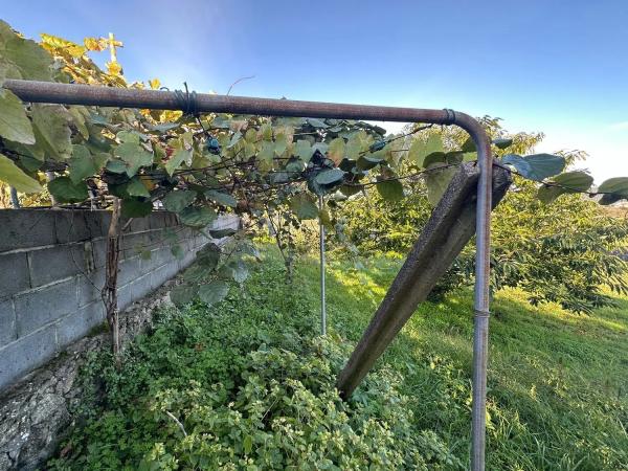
To pick up the thin metal support rod at pixel <321, 270>, how wide is it across? No need to be exact.
Answer: 1 inch.
Of the cinder block at pixel <45, 306> and the horizontal metal pipe at pixel <217, 102>, which has the smaller depth?
Answer: The horizontal metal pipe.
How far away does the green leaf at pixel <536, 164> sit from the point where this was shot? No need to be exact.
Answer: 34 inches.
What is the longest measurement of the green leaf at pixel <536, 164>? No need to be exact.
Answer: 6 inches.
Measure the sunlit leaf at pixel <565, 185> for me, longest side. No need to be exact.
Answer: 6 inches.
Determine whether the horizontal metal pipe at pixel <217, 102> is narrower than 2 inches. Return a boolean.
Answer: True
